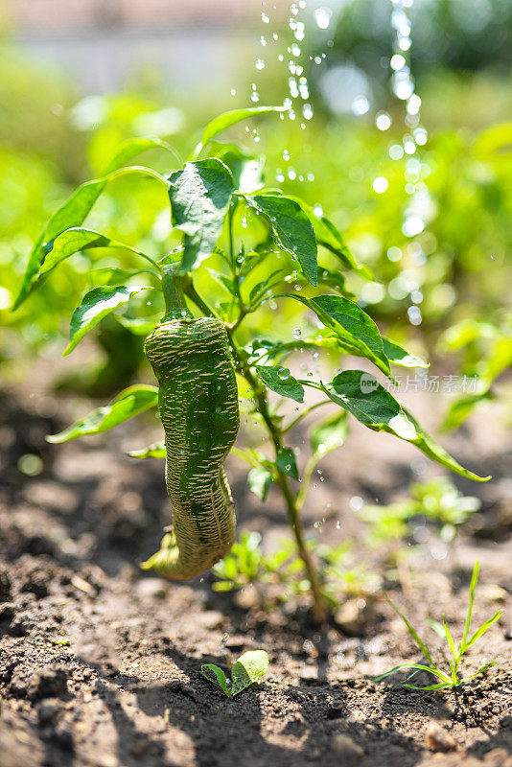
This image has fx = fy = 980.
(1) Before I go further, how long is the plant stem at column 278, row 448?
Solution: 25.0 cm
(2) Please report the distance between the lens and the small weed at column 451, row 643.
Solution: 54.9 cm
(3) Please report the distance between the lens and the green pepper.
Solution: 48.2 cm
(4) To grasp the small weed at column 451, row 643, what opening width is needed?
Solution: 7.0 cm
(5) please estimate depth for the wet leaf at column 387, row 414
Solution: 49.2 cm
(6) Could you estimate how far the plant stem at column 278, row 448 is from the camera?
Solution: 54.4 cm
